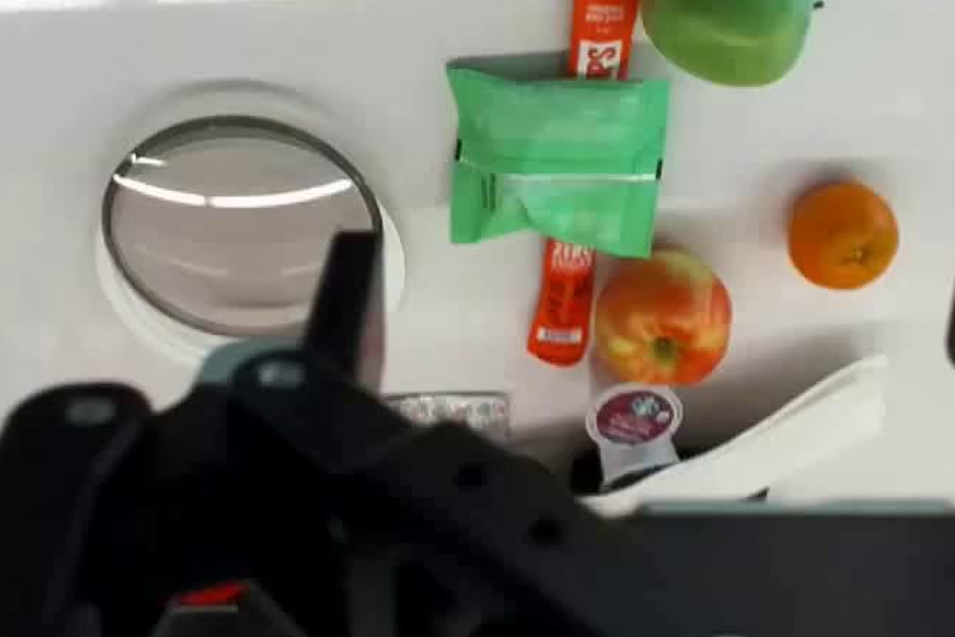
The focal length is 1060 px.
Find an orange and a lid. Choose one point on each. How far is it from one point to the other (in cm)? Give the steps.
Orange: at (841, 236), depth: about 52.2 cm
Lid: at (240, 227), depth: about 52.7 cm
Offset across the image: about 29.7 cm
Depth offset = 52.7 - 52.2 = 0.5 cm
Straight-line distance = sqrt(offset across the image^2 + depth offset^2) = sqrt(29.7^2 + 0.5^2) = 29.7 cm
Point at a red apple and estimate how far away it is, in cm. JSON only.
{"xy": [663, 315], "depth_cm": 53.9}
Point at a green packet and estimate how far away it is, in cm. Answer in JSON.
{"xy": [558, 155], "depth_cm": 50.2}
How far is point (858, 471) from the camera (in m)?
0.66
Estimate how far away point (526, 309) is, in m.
0.57
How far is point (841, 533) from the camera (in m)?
0.09
